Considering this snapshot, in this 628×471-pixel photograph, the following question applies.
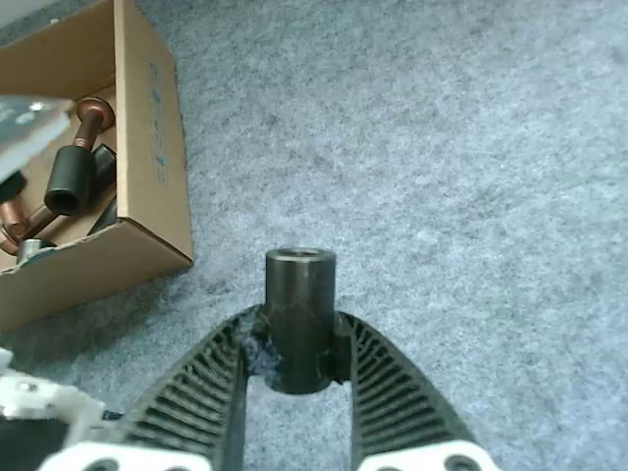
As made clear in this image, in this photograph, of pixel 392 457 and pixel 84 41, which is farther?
pixel 84 41

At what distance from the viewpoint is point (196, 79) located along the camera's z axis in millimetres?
272

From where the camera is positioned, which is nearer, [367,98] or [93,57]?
[367,98]

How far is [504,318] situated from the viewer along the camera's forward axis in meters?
0.165

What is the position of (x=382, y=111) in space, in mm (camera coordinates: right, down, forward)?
(28, -62, 221)

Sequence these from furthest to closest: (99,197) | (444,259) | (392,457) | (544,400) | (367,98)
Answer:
(99,197) > (367,98) > (444,259) > (544,400) > (392,457)

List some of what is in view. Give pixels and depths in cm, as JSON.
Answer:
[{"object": "upright black cylindrical sleeve", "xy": [299, 285], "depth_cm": 10.5}]

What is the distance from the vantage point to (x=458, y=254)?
18.0 cm

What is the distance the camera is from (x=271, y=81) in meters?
0.253

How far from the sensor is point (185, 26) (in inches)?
11.70

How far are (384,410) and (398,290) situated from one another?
0.314 ft

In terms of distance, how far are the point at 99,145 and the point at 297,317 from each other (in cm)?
19.3

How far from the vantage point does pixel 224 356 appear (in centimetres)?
10.1

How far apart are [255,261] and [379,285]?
0.197ft

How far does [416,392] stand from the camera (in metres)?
0.091

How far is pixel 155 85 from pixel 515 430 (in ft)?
0.761

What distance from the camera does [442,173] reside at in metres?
0.198

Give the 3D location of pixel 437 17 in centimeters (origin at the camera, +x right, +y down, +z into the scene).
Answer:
(6.0, -11.7, 23.7)
